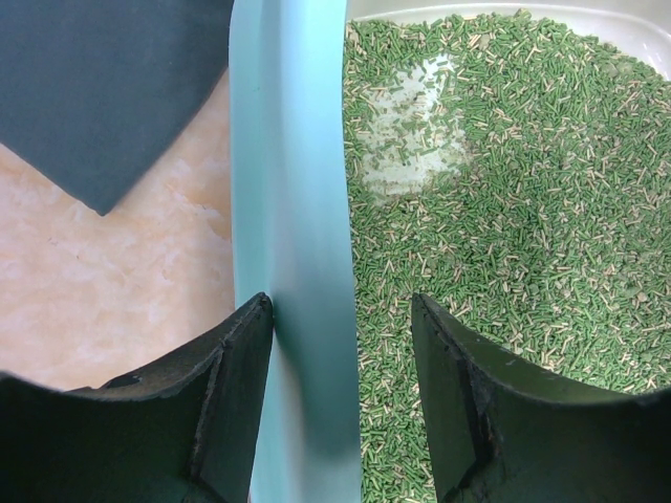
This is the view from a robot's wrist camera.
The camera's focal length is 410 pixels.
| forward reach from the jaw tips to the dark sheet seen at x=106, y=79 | 14.1 cm |
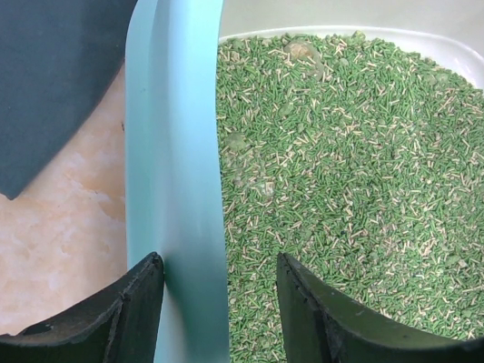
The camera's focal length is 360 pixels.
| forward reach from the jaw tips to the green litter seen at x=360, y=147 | 15.1 cm |
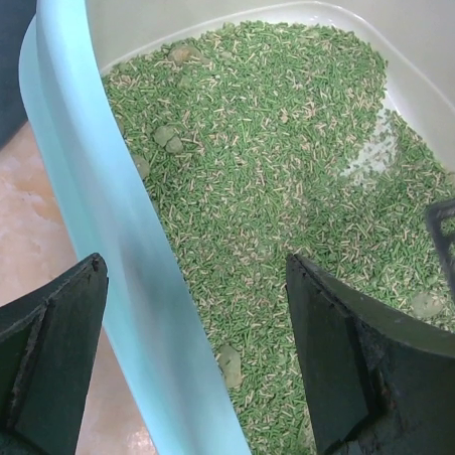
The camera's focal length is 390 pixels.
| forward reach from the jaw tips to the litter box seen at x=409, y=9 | 25.9 cm |
